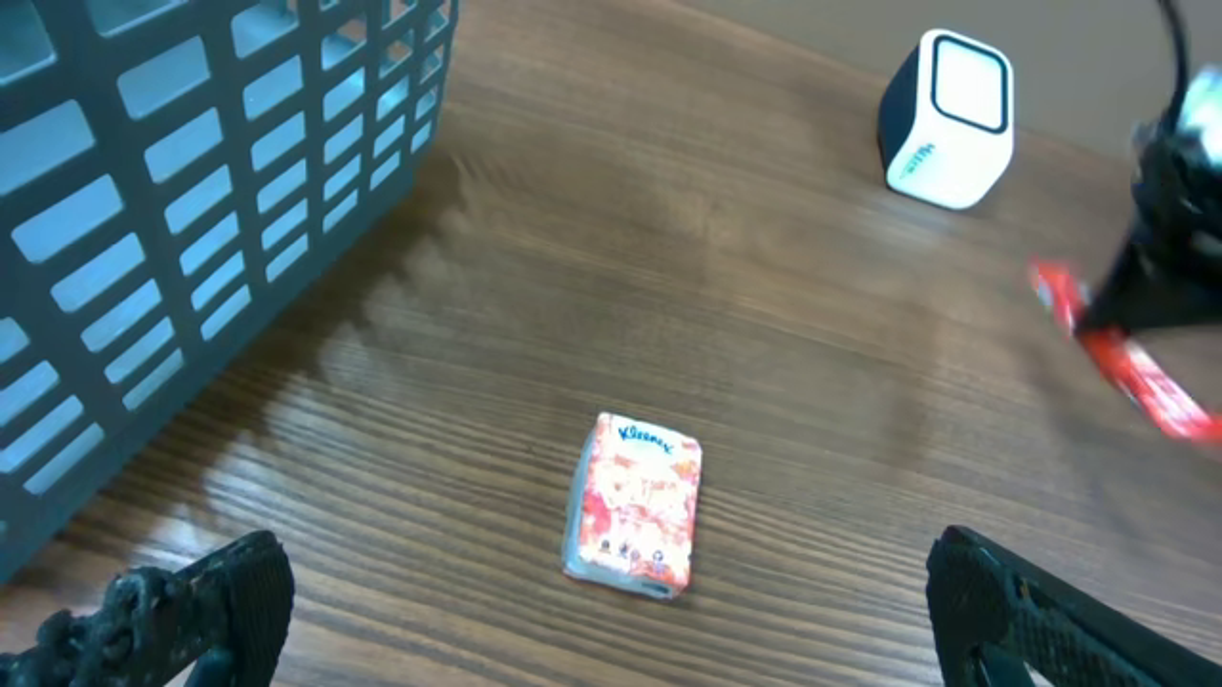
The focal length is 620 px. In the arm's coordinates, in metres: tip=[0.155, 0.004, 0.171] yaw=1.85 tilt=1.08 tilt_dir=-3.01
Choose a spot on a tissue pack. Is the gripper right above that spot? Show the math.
Tissue pack: at (636, 500)
Where the gripper would land: below the image
Gap right in the image ≈ 0.054 m
Gap up in the image ≈ 0.073 m
Image right, in the arm's axes = (cos(yaw), sin(yaw)) = (cos(1.85), sin(1.85)) = (-0.276, 0.961)
Image up, in the arm's axes = (-sin(yaw), cos(yaw)) = (-0.961, -0.276)
Move = gap right · image right + gap up · image up = 0.054 · (-0.276, 0.961) + 0.073 · (-0.961, -0.276) = (-0.085, 0.032) m
Goal = tip + move = (0.155, 0.004) + (-0.085, 0.032) = (0.070, 0.036) m
Distance to move = √((-0.085)² + 0.032²) = 0.091 m
Lined up (within 0.02 m)? 0.091 ≥ 0.02, so no
